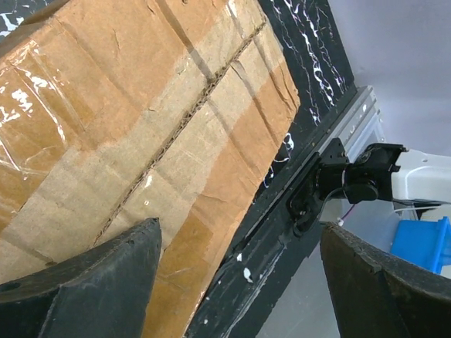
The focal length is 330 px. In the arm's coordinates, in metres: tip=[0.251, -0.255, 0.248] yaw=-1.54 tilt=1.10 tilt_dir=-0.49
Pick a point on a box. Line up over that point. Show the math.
Box: pixel (111, 125)
Spot straight below the gripper: (199, 223)
Offset right in the picture ~ -0.049 m
Offset up in the picture ~ 0.043 m
Picture right, in the arm's axes = (cos(yaw), sin(yaw)) = (cos(-1.54), sin(-1.54)) = (0.031, -1.000)
Picture up, in the arm's axes = (-sin(yaw), cos(yaw)) = (1.000, 0.031)
Move = offset right * picture right + offset up * picture up = -0.049 * (0.031, -1.000) + 0.043 * (1.000, 0.031) = (0.041, 0.050) m
Target = tip + move = (0.251, -0.255) + (0.041, 0.050) = (0.292, -0.205) m
Length of the move = sqrt(0.041**2 + 0.050**2) = 0.065 m
Lined up to begin with (within 0.02 m)? 0.065 >= 0.02, so no
